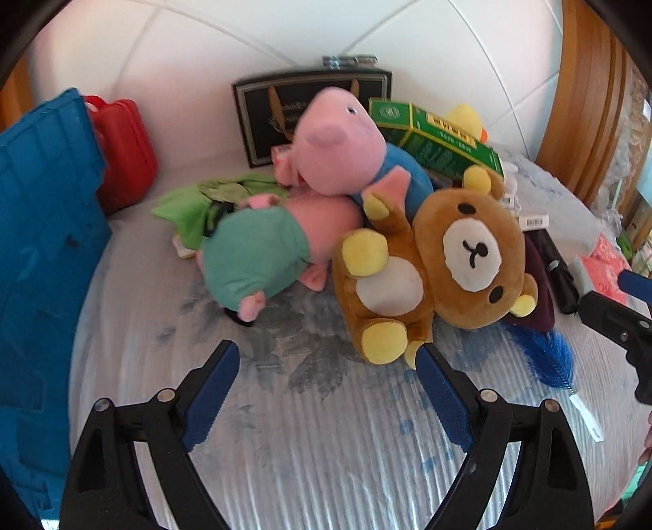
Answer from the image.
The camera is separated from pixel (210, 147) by 50.1cm.
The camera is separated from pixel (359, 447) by 16.9cm.
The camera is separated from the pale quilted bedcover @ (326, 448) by 17.0cm.
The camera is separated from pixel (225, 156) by 50.4cm.
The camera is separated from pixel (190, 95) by 38.5cm.
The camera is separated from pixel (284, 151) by 36.1cm.
